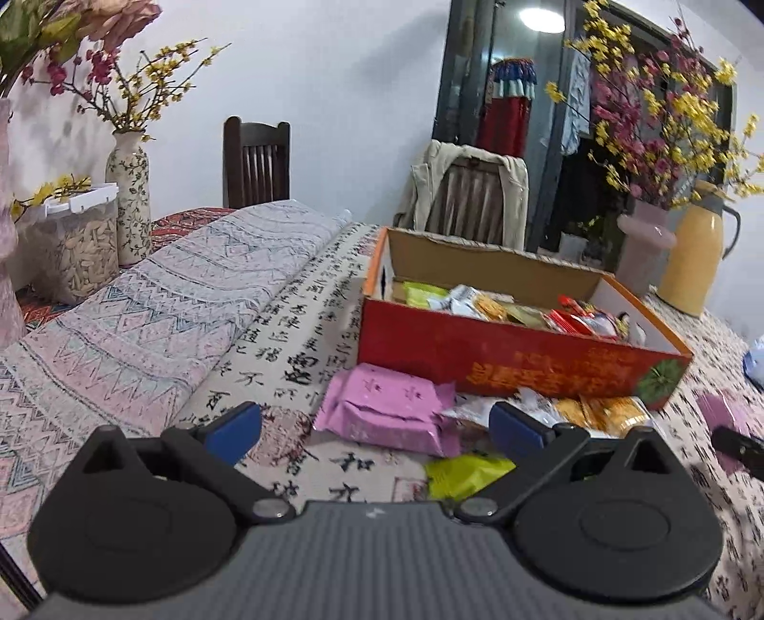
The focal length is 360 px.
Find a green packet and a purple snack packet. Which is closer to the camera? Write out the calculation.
Green packet: pixel (457, 479), depth ≈ 17.0 cm
Purple snack packet: pixel (370, 403), depth ≈ 22.7 cm
Compare the depths: 17.0 < 22.7
Closer to the camera: green packet
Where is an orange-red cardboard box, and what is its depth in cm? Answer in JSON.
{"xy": [441, 347], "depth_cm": 26.0}
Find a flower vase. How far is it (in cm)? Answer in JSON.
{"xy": [128, 162], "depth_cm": 36.5}
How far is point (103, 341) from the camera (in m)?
0.254
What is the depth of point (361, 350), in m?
0.270
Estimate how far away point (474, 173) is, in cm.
139.8
